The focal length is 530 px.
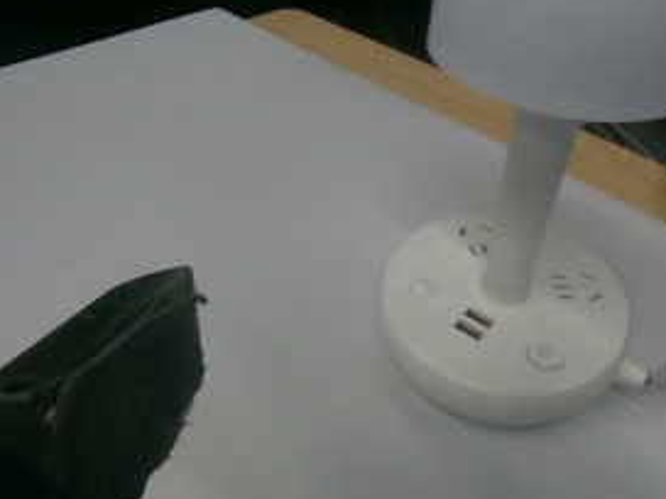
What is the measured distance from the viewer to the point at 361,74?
51.6 cm

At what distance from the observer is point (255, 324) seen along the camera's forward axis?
27.3cm

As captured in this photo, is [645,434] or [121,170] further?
[121,170]

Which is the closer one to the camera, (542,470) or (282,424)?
(542,470)

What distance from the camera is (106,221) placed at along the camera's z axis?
0.338m

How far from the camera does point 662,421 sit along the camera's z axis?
8.61 inches

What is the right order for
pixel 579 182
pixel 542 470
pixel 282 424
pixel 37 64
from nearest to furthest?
pixel 542 470, pixel 282 424, pixel 579 182, pixel 37 64

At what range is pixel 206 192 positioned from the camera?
35.5 cm

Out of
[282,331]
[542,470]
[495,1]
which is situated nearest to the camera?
[495,1]

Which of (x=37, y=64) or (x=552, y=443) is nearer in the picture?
(x=552, y=443)

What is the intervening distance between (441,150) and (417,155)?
0.020 metres

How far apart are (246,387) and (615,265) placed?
215 millimetres

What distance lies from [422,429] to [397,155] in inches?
8.32

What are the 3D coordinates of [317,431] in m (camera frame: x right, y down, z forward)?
(-0.006, 0.078, 0.228)

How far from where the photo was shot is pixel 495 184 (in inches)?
13.77

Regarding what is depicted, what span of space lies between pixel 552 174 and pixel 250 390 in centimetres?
15.9

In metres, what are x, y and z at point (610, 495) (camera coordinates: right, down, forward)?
(0.111, 0.099, 0.199)

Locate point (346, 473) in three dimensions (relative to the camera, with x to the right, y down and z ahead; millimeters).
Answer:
(6, 91, 214)

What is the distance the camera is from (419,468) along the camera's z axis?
21.3 centimetres

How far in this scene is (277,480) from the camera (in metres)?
0.215

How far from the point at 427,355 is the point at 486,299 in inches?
1.65

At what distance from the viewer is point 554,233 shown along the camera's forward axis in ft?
0.883

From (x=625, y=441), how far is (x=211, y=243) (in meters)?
0.238
